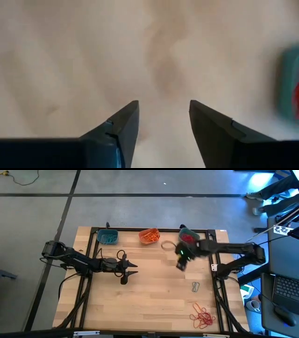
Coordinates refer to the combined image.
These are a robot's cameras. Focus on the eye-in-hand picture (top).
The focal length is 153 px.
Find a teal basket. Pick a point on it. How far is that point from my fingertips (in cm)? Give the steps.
Where the fingertips would meet: at (164, 109), depth ≈ 10.9 cm
Teal basket: at (289, 79), depth ≈ 23.5 cm
Ahead = object depth − fingertip depth = 23.5 − 10.9 = 12.6 cm
Right of the fingertips ≈ 20.9 cm
Down from the fingertips ≈ -2.5 cm
Distance = √(ahead² + right² + down²) = √(12.6² + 20.9² + (-2.5)²) = 24.5 cm
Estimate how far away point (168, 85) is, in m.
0.262
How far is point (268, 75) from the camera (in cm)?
26.1
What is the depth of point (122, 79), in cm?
26.3
